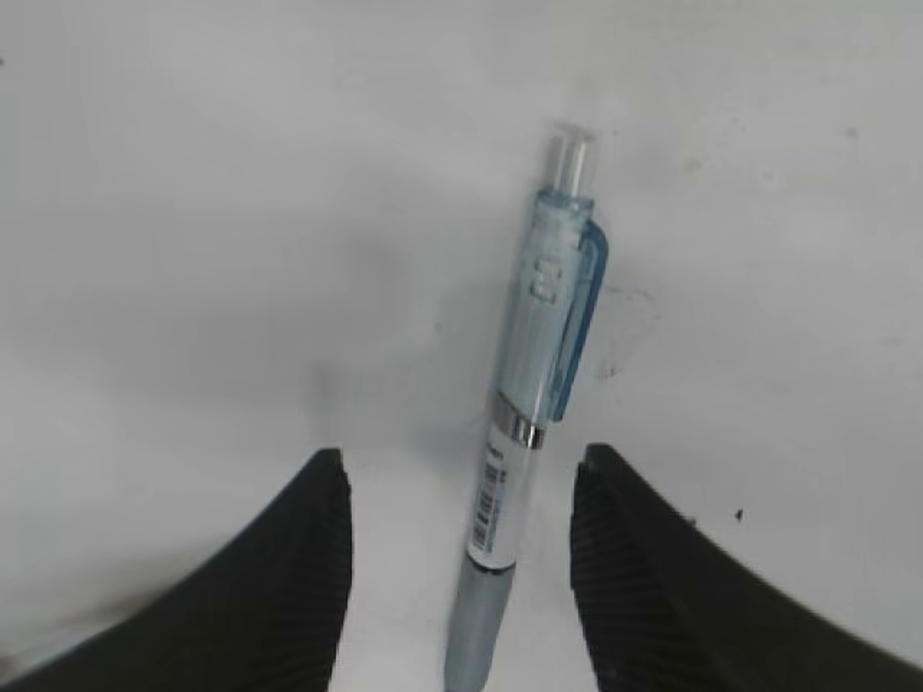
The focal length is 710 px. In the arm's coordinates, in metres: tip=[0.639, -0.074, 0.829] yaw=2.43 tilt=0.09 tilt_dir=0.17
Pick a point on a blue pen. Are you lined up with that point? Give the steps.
Blue pen: pixel (521, 434)
Where the gripper would land: (463, 361)
Error right in the picture ≈ 0.012 m
Error up in the picture ≈ -0.011 m
Picture right, in the arm's axes = (cos(yaw), sin(yaw)) = (cos(2.43), sin(2.43)) = (-0.757, 0.653)
Picture up, in the arm's axes = (-sin(yaw), cos(yaw)) = (-0.653, -0.757)
Move = error right · picture right + error up · picture up = 0.012 · (-0.757, 0.653) + (-0.011) · (-0.653, -0.757) = (-0.002, 0.016) m
Target = tip + move = (0.639, -0.074) + (-0.002, 0.016) = (0.637, -0.058) m
Length of the move = √((-0.002)² + 0.016²) = 0.016 m
Lined up (within 0.02 m)? 0.016 < 0.02, so yes
